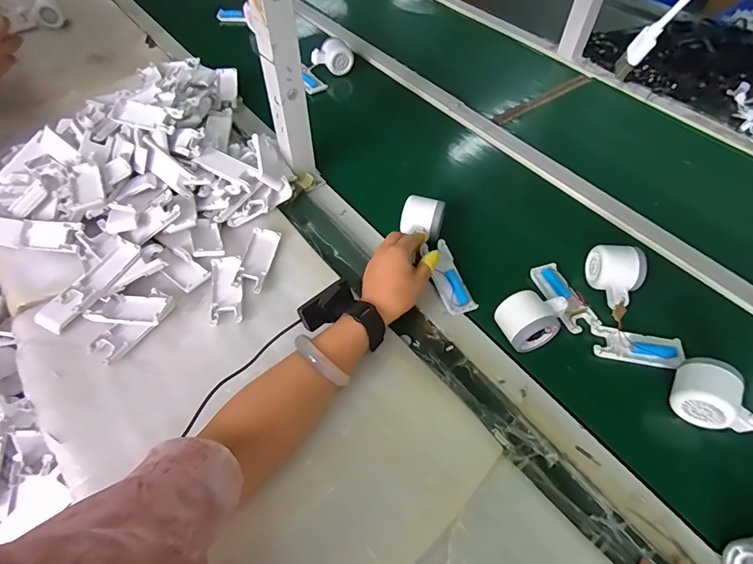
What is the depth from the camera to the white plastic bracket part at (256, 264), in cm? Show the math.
Opposite edges: (278, 232), (254, 293)
Physical size parallel to the image plane: about 8.8 cm
Apparent size = sqrt((278 - 254)^2 + (293 - 232)^2) = 66 px
Focal length: about 430 px
Depth = focal length * physical size / apparent size = 430 * 8.8 / 66 = 57.3 cm
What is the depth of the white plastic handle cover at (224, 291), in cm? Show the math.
Opposite edges: (216, 258), (216, 325)
Physical size parallel to the image plane: about 8.6 cm
Apparent size = 325 - 258 = 67 px
Depth = focal length * physical size / apparent size = 430 * 8.6 / 67 = 55.2 cm
